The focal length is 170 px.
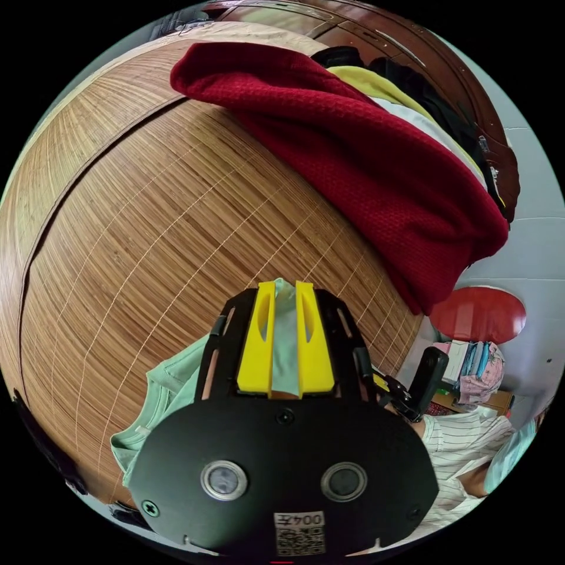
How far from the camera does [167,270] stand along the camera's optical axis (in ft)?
0.581

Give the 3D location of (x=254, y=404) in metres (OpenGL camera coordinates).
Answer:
(-0.010, -0.040, -0.049)

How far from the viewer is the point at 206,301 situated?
19.7cm

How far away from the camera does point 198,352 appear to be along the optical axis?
6.74 inches

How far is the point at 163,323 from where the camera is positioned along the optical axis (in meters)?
0.175

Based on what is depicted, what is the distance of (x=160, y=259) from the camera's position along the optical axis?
0.570 feet

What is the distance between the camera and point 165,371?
15.5cm

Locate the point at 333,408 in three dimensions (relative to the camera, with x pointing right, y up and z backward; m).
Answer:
(0.017, -0.042, -0.048)

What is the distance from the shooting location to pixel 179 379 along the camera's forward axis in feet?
0.526

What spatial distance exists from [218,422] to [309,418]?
0.031 m

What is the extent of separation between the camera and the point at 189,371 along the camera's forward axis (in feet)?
0.542

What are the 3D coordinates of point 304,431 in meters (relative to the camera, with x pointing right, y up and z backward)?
(0.007, -0.046, -0.041)

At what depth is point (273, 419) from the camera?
45mm

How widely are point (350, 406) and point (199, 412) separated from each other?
5.4 cm
